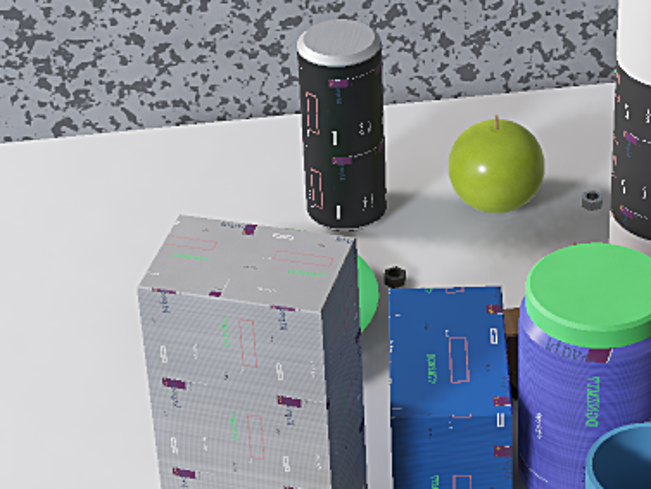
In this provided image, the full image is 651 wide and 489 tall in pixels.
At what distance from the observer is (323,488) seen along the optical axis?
1.14m

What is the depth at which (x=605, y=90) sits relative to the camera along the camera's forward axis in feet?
5.10

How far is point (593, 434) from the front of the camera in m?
1.16

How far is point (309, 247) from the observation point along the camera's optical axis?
1117mm

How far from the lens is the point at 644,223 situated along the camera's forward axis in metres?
1.34

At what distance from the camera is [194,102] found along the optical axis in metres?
1.76

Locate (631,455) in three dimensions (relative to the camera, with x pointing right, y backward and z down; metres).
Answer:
(0.159, -1.140, 0.109)

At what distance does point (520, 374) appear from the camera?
118.4cm

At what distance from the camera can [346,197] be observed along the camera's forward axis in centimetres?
141.0

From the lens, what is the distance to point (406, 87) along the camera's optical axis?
5.811 feet

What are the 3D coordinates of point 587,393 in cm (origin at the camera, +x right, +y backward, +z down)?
(13.7, -114.8, 7.8)

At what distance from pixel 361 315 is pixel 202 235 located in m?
0.23

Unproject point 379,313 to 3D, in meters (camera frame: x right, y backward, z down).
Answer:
(0.033, -1.360, 0.043)
